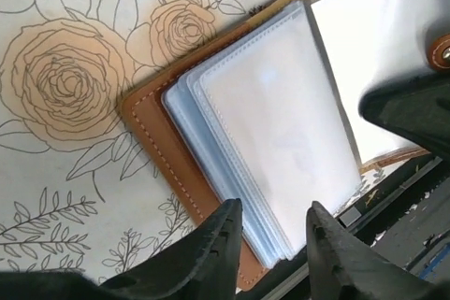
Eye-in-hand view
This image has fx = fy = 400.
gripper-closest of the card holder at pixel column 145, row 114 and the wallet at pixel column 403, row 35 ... The card holder.
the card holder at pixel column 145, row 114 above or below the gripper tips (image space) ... Above.
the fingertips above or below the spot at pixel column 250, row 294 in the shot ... Above.
